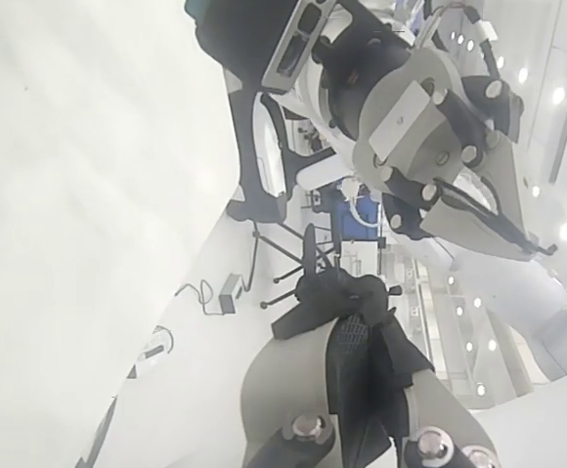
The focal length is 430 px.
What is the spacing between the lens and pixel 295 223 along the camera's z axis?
12.996 ft

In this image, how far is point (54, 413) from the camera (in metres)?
0.337

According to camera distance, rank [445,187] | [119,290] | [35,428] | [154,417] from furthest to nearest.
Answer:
1. [154,417]
2. [119,290]
3. [35,428]
4. [445,187]

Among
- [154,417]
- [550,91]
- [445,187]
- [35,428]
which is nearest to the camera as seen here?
[445,187]

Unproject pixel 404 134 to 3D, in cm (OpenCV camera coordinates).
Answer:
(6.5, -4.9, 23.3)

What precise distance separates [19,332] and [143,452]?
63.60 inches

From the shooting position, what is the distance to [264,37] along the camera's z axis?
188mm

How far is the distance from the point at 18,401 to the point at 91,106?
0.242 metres

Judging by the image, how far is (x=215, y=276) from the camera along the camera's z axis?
2.577 meters

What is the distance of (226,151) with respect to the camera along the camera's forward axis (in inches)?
30.36

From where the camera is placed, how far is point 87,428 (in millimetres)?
367

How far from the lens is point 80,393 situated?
0.368m

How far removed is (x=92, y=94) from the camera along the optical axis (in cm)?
44.0

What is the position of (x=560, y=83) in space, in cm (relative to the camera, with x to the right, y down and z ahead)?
(360.8, -191.4, 555.5)

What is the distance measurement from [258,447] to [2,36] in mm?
344

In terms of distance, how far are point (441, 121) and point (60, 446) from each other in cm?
34.3

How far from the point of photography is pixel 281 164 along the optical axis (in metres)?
2.802

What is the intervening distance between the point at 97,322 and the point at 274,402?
0.342 metres

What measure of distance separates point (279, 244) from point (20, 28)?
10.801ft

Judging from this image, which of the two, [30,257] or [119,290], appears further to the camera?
[119,290]

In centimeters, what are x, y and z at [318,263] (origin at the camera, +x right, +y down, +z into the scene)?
(30.7, 26.5, 357.5)

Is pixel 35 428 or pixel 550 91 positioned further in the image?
pixel 550 91
